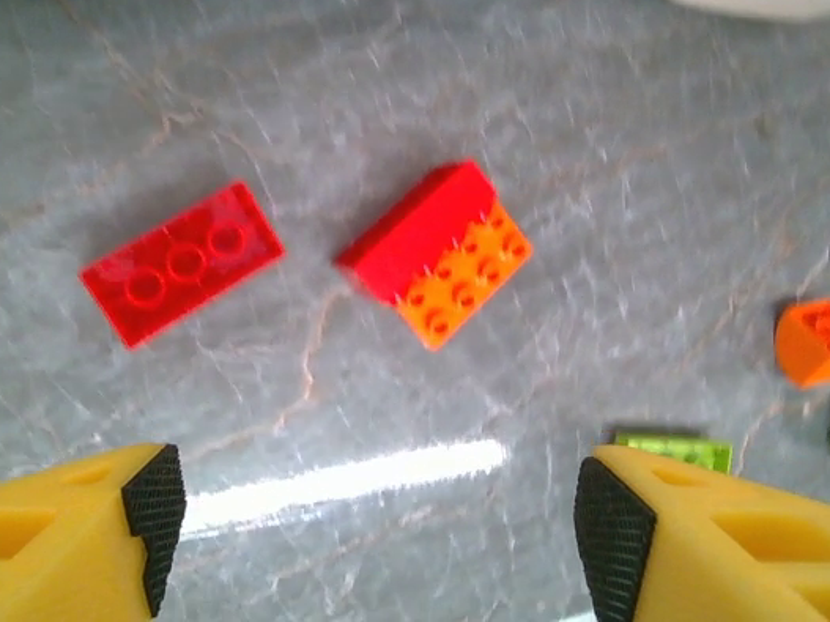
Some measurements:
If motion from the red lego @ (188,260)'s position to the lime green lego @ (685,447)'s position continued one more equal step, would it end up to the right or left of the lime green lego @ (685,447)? right
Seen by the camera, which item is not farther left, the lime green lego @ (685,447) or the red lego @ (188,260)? the lime green lego
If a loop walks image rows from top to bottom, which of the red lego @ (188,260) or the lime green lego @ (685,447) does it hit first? the red lego
